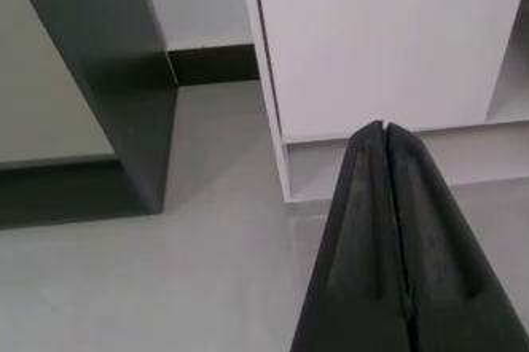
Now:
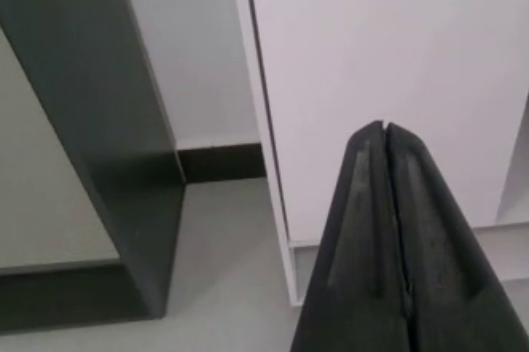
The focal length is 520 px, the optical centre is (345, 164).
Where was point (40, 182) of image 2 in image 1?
[30, 73]
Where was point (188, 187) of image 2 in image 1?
[181, 89]
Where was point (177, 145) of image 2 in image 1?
[168, 46]
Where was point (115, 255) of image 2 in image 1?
[110, 151]
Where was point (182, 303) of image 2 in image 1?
[179, 200]
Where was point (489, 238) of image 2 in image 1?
[477, 137]
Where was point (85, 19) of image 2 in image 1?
out of view
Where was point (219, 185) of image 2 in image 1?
[211, 88]
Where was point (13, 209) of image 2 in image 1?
[5, 102]
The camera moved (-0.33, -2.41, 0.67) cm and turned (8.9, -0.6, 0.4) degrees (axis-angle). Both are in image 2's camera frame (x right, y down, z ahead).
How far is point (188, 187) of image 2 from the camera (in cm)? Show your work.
Same point in image 1: (181, 89)
Lens distortion: small
Corrected for the turn = (181, 89) rotated by (-8.9, 0.6, -0.4) degrees = (188, 172)
Shift in y = 172 − 187 = -15 px
Pixels from centre = 172 − 164 = 8 px
Depth = (focal length × move down − pixels from centre × move ahead) ÷ shift = (520 × (-2.41) − 8 × 0.67) ÷ (-15) = (-1253.2 − 5.36) ÷ (-15) = -1258.56 ÷ (-15) = 83.9 cm
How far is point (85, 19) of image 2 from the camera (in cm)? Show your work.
Same point in image 1: out of view, so can't triangulate
Estimated depth ≈ 50.3 cm
